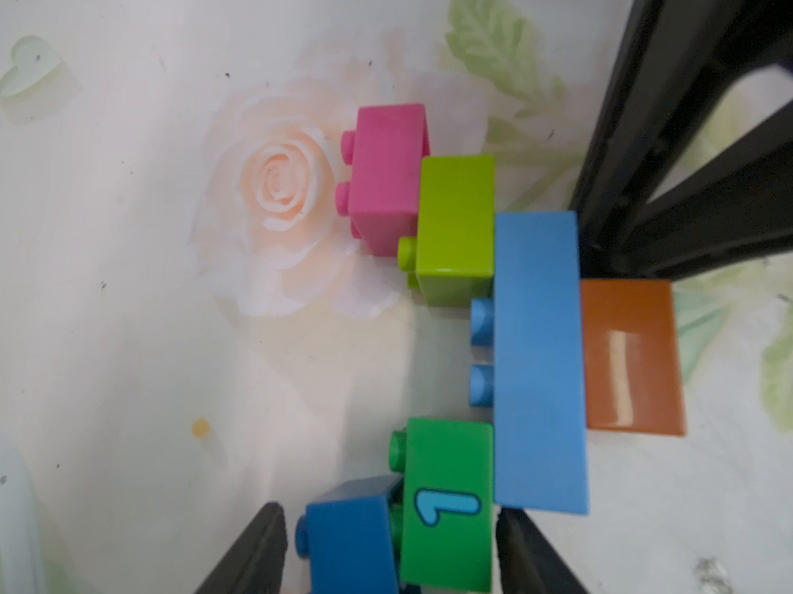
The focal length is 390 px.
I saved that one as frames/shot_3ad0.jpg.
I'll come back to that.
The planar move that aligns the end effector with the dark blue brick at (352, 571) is 0.9 cm to the left and 0.2 cm down.
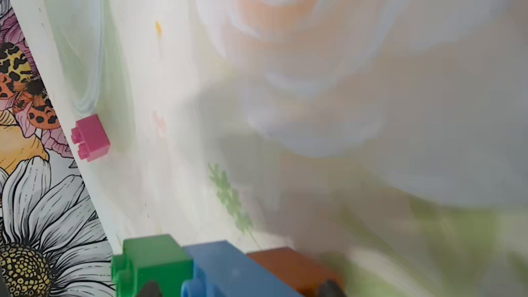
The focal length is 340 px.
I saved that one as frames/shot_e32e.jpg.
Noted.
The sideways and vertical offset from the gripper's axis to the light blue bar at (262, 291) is 0.6 cm to the right and 0.6 cm up.
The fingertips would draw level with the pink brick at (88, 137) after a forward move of 19.9 cm.
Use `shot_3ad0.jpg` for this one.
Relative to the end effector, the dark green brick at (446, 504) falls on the right.
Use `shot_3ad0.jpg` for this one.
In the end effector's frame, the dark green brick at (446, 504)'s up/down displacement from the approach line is 1.2 cm up.
